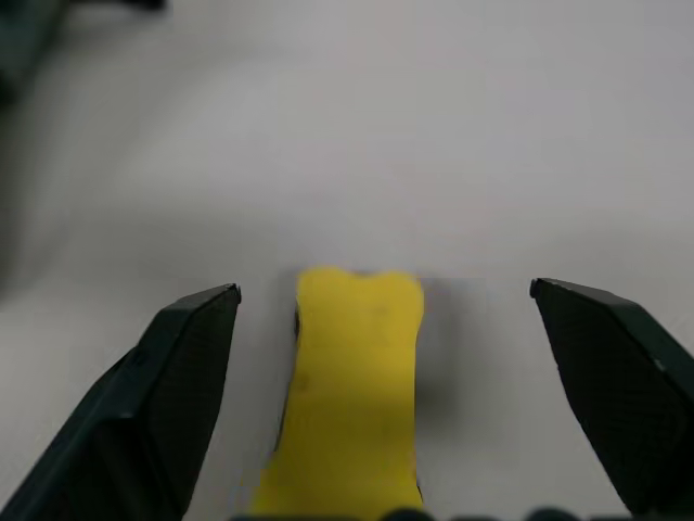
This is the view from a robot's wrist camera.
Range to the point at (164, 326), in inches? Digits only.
2.9
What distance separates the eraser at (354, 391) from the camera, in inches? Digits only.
4.1
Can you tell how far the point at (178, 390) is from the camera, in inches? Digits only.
2.7
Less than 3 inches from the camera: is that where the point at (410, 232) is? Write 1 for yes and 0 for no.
0
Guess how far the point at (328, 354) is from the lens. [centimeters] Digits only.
10.9
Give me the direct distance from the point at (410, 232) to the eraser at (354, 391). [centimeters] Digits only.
5.9
